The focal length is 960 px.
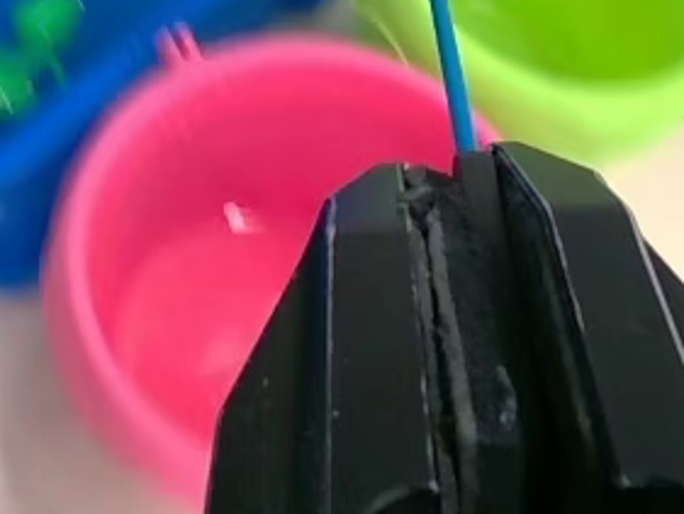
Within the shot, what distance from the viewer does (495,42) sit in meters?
0.337

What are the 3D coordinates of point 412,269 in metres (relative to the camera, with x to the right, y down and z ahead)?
(0.005, 0.001, 0.069)

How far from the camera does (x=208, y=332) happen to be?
27.8 centimetres

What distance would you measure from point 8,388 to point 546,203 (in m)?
0.233

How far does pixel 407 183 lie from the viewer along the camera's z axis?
8.5 centimetres

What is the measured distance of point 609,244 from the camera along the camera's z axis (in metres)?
0.070

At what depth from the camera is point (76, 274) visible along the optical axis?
8.73 inches

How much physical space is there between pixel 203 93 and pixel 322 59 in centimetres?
3.2

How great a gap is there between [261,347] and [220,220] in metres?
0.216

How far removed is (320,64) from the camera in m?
0.246

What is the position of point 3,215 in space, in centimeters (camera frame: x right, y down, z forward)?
(-8.3, -1.1, 23.9)

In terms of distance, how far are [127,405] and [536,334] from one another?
16.4cm

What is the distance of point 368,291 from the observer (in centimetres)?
6.7

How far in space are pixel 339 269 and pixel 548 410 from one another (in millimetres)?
18

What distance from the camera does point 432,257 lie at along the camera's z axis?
2.86 inches

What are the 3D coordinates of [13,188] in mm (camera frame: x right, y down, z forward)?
(-78, -17, 231)

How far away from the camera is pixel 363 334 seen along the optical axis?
2.53 inches

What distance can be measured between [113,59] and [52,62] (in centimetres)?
6.4
